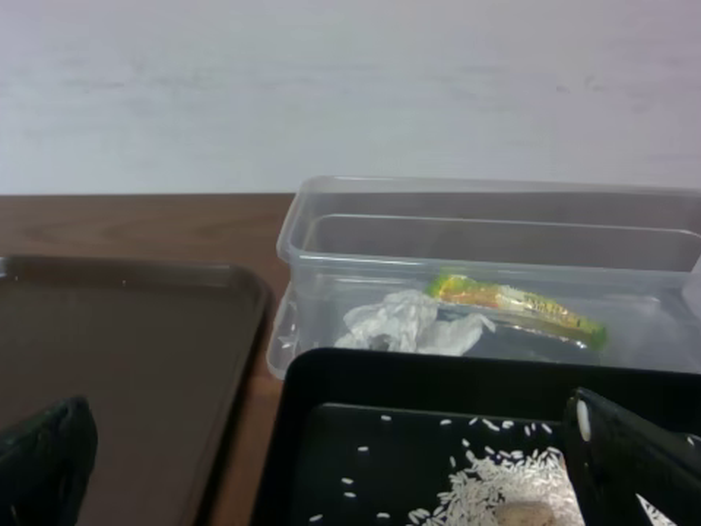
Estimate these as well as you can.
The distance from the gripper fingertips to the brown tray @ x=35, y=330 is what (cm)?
Roughly 36.4 cm.

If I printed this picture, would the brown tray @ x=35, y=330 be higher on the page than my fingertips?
Yes.

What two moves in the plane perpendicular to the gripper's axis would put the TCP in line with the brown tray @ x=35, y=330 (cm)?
22.9 cm left, then 13.7 cm down.

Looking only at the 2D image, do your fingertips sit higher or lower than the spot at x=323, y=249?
Lower.

